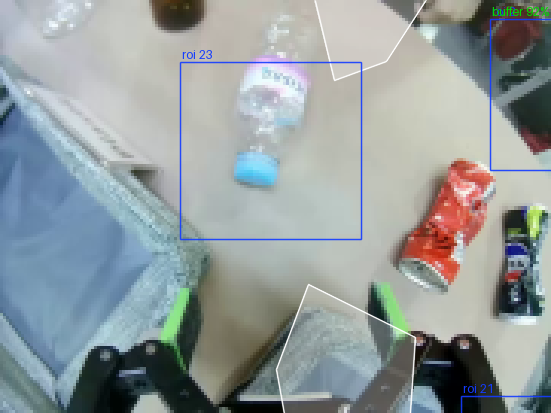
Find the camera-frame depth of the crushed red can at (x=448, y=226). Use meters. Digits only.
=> 0.248
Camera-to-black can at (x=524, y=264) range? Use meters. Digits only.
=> 0.257
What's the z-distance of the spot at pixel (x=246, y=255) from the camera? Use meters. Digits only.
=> 0.254
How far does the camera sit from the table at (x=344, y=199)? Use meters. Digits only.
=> 0.272
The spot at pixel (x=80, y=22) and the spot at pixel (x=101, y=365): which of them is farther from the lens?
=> spot at pixel (x=80, y=22)
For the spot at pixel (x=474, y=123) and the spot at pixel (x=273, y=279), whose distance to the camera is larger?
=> spot at pixel (x=474, y=123)
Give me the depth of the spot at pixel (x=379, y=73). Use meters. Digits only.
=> 0.296
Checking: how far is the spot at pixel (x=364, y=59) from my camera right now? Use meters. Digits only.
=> 0.295
